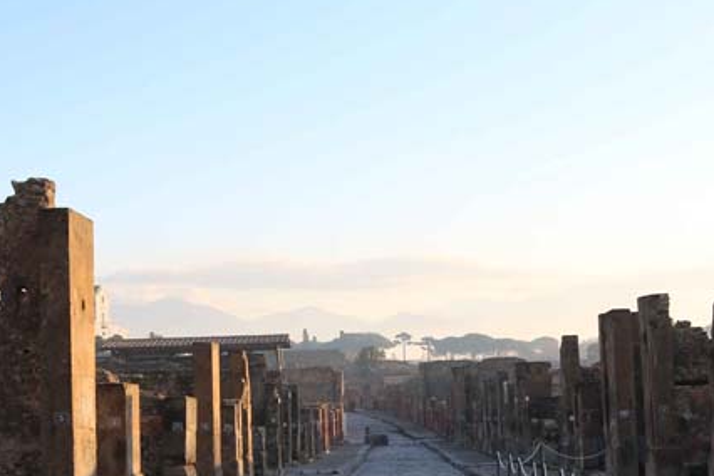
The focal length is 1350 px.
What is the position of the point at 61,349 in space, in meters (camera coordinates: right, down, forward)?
(-2.68, 1.01, 12.15)

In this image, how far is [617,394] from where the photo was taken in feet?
69.4

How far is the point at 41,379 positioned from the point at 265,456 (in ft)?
48.8

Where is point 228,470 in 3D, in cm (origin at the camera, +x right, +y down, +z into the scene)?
(-222, 402, 2324)

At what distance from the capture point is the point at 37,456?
42.5ft

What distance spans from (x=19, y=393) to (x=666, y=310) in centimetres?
973

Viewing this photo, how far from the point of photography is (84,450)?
39.9 feet

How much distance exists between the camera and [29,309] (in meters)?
13.1

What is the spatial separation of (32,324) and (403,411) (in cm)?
6355

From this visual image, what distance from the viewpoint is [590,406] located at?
25.6 metres

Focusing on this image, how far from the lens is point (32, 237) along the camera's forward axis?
1310 centimetres

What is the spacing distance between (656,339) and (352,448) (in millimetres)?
26941

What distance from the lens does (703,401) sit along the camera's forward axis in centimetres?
1962

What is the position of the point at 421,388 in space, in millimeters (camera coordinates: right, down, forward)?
(3246, 7597, 68408)

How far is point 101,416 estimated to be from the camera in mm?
14158

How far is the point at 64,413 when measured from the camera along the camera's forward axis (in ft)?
39.1
